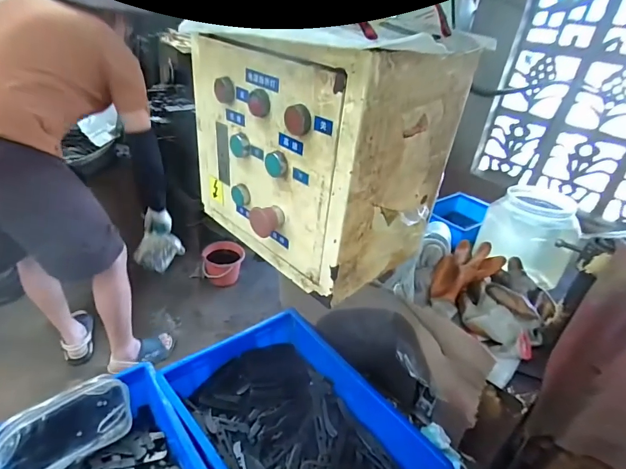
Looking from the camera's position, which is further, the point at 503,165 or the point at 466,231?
the point at 503,165

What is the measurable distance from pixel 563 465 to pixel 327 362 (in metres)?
0.394

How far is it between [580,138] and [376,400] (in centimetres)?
216.3

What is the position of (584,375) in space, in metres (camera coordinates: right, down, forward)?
(0.360, 0.188, 0.533)

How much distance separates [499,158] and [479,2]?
91.1cm

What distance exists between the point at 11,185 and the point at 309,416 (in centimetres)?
99.8

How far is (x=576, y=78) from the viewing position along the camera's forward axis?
2.098 metres

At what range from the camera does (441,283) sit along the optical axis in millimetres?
684

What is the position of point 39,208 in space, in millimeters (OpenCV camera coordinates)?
(-809, -77, 1094)

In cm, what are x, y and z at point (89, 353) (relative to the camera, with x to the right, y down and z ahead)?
(-94.8, 50.4, 157.5)

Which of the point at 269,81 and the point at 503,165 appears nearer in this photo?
the point at 269,81

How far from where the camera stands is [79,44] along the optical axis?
1.076 metres

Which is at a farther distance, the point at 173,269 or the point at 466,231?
the point at 173,269

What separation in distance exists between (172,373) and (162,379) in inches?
1.25

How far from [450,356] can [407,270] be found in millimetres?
135

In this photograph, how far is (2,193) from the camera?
1012mm

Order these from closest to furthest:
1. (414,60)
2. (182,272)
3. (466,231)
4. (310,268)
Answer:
(414,60) → (310,268) → (466,231) → (182,272)

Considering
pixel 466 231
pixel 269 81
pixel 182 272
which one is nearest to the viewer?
pixel 269 81

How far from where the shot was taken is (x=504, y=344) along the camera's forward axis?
581mm

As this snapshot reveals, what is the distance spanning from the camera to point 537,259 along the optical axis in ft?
2.676

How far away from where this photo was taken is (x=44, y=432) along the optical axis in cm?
56.7

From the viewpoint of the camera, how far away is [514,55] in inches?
87.86

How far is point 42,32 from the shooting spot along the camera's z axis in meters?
0.983
